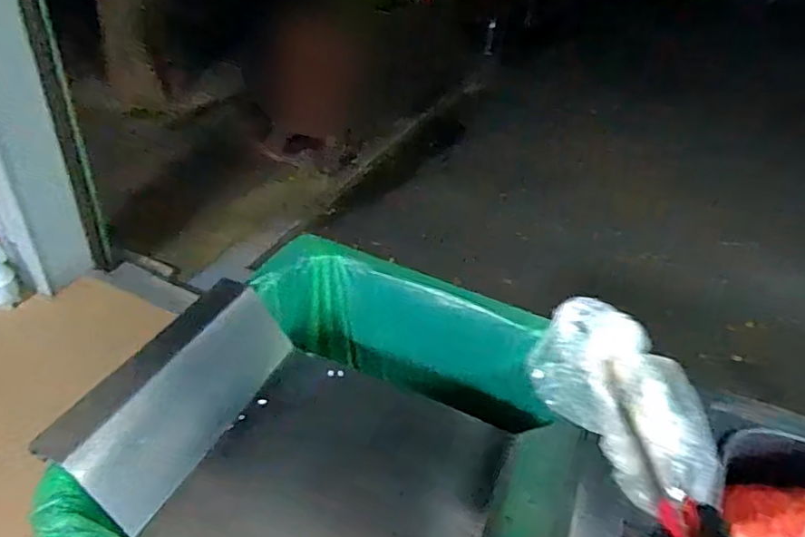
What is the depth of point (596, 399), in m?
0.53
